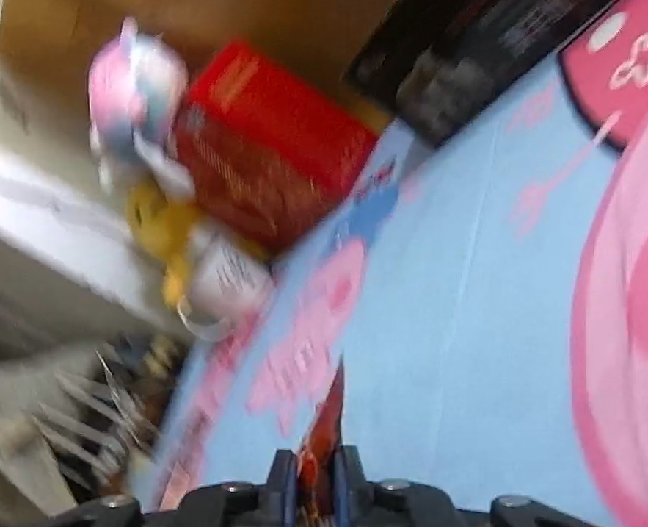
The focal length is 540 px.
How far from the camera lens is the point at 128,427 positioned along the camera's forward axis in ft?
2.93

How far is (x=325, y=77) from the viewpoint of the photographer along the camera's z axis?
0.57m

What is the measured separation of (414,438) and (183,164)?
487 millimetres

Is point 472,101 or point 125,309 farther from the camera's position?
point 125,309

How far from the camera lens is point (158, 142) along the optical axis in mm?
578

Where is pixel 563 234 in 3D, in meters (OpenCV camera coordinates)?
(0.077, -0.011, 0.162)

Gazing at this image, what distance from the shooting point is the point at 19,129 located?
836mm

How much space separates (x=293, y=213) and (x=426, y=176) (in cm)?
29.4

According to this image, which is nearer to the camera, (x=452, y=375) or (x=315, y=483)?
(x=315, y=483)

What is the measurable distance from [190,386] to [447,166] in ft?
1.74

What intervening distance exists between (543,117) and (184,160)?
0.45 metres

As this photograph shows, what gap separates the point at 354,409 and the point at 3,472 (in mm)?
852

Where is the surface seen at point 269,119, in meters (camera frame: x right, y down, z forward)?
(-0.054, -0.147, 0.537)

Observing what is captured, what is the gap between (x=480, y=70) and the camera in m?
0.30

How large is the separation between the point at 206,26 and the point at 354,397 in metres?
0.49

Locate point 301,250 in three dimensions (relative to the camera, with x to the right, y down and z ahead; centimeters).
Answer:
(-2.1, -1.3, 51.0)

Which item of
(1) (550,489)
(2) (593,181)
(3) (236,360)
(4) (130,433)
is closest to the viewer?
(1) (550,489)

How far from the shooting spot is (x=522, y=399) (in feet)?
0.47

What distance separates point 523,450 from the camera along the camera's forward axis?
0.427ft

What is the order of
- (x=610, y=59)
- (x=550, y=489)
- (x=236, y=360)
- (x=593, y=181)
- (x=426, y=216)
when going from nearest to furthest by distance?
1. (x=550, y=489)
2. (x=593, y=181)
3. (x=610, y=59)
4. (x=426, y=216)
5. (x=236, y=360)

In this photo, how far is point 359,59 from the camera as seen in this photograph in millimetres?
332

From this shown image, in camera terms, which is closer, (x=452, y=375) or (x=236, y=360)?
(x=452, y=375)

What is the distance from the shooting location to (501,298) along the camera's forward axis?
178mm
